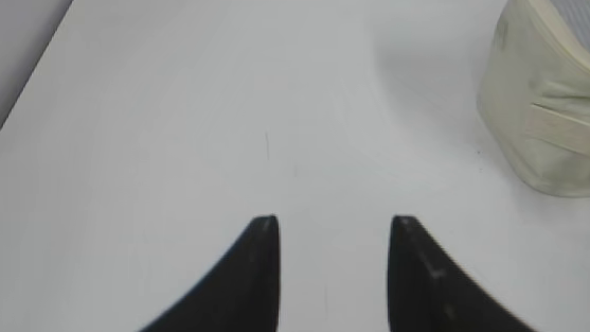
* **the bag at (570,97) horizontal side vs hand:** right
* **fingertip plane to the bag (metres):** 0.255
